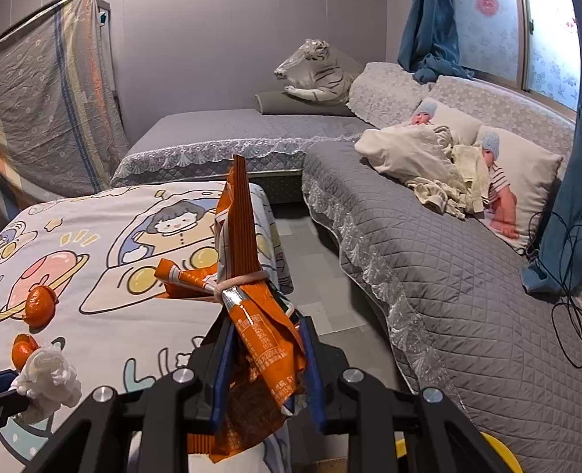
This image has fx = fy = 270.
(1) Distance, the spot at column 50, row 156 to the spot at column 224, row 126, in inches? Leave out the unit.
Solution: 50.2
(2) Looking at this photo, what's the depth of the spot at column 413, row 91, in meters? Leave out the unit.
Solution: 1.315
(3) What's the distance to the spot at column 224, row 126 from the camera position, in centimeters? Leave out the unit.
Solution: 146.2
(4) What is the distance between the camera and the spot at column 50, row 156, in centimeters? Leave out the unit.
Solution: 123.8
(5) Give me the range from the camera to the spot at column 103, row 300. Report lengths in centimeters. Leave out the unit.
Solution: 27.7
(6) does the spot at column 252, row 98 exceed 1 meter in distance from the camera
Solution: Yes.
